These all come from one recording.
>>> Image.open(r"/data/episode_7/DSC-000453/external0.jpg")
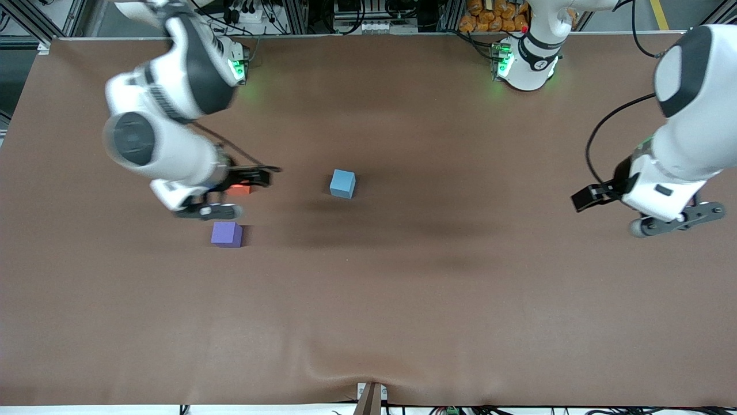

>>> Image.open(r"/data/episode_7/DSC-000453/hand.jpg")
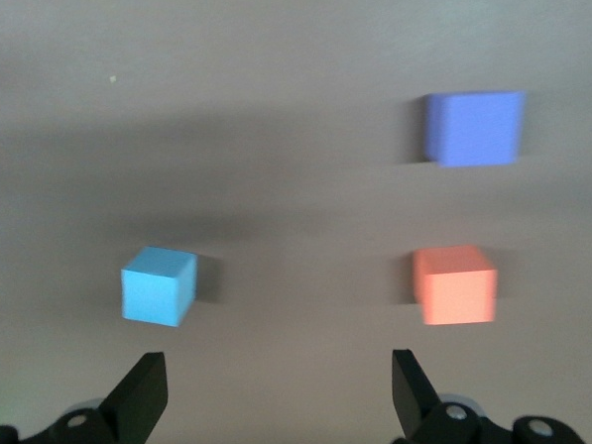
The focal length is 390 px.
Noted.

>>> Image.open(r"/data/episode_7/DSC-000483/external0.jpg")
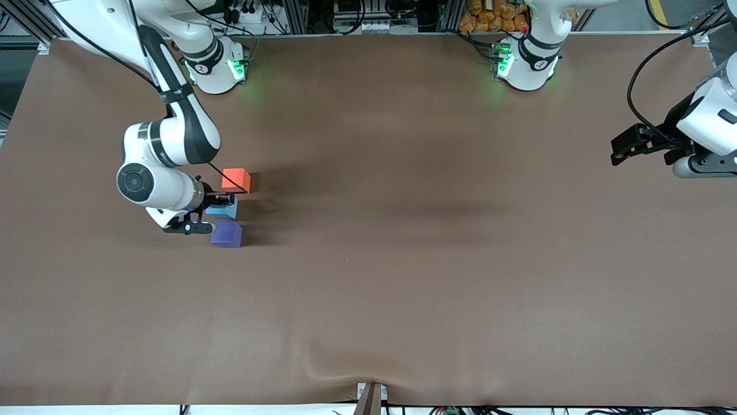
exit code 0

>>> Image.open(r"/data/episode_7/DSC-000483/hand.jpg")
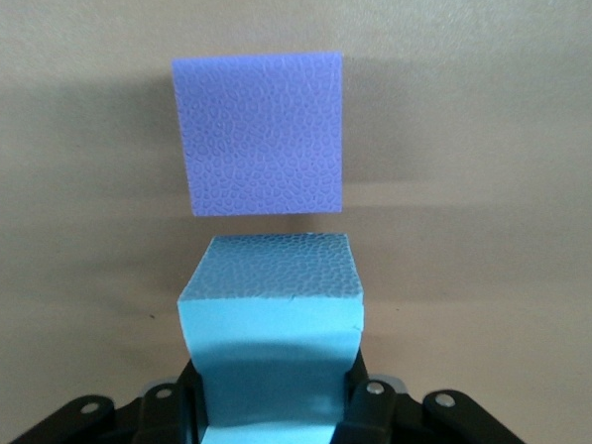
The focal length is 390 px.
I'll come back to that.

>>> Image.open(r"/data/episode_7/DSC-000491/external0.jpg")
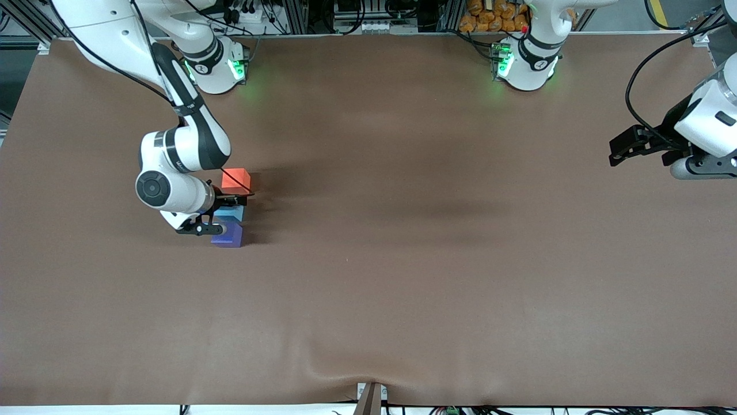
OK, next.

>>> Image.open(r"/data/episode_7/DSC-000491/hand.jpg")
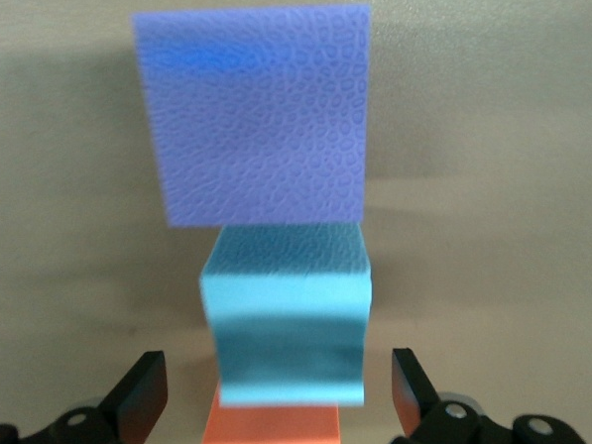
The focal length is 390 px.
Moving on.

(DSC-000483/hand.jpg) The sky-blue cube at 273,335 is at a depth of 0.13 meters.
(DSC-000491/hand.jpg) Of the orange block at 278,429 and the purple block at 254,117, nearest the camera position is the purple block.
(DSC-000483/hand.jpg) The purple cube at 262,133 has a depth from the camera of 0.15 meters.
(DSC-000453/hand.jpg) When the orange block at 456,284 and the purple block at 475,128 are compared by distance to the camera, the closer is the purple block.
